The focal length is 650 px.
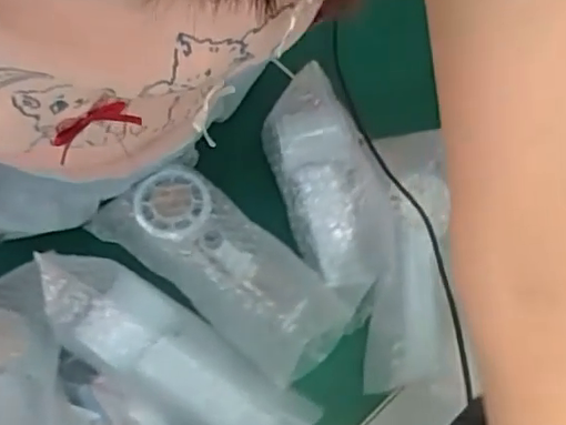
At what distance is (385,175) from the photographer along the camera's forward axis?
0.488 metres

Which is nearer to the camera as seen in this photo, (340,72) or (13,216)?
(13,216)

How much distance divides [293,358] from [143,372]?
0.104 m

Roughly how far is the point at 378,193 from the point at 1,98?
303mm

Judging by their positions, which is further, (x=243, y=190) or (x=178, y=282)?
(x=243, y=190)

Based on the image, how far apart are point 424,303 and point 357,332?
6.4cm

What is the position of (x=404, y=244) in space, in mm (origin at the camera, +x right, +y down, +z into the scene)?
(90, 24, 487)

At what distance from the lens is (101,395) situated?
46.9cm

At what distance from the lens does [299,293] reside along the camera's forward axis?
1.603 ft

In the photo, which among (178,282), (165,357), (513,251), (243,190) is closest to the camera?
(513,251)

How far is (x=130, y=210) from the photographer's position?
48.4 centimetres

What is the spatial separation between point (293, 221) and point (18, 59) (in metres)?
0.326

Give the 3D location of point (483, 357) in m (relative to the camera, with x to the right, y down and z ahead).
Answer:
(0.088, 0.064, 0.294)

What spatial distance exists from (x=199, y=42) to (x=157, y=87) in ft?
0.081

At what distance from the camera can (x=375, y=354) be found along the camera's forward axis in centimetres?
48.1

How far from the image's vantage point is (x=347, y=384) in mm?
501

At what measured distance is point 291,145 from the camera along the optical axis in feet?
1.684

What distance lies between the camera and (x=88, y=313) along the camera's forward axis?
1.422 feet

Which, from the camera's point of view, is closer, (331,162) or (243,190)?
(331,162)

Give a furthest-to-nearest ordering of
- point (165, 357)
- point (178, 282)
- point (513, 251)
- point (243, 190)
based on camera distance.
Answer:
point (243, 190)
point (178, 282)
point (165, 357)
point (513, 251)

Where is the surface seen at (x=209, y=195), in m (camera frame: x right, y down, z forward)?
(-0.057, -0.013, 0.494)

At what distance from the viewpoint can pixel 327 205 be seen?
493 mm

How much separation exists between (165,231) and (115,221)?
54 millimetres
